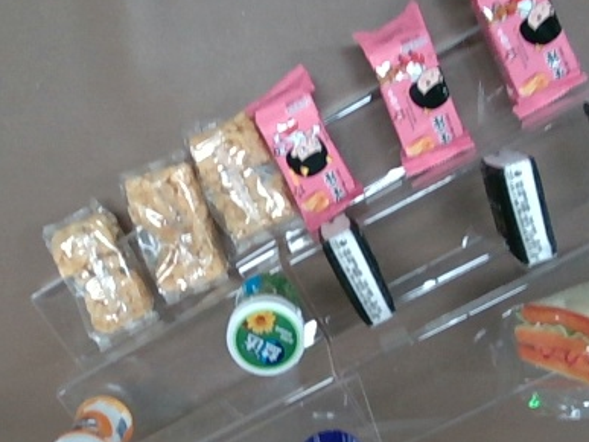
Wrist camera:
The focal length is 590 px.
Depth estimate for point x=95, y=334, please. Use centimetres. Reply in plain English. Along the camera's viewing axis, point x=95, y=334 is 52.4 centimetres out.
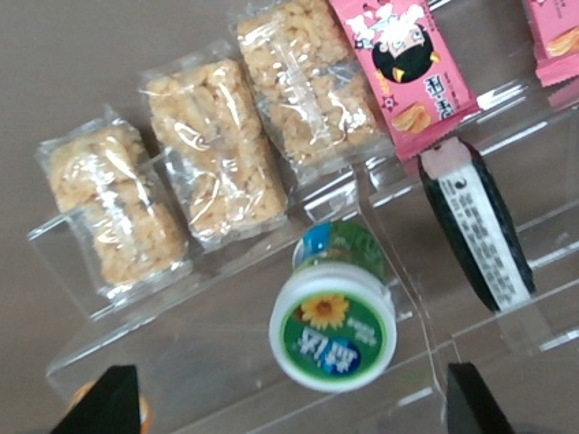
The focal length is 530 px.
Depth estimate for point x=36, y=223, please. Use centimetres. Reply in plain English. Along the camera's viewing axis, point x=36, y=223 is 42.2 centimetres out.
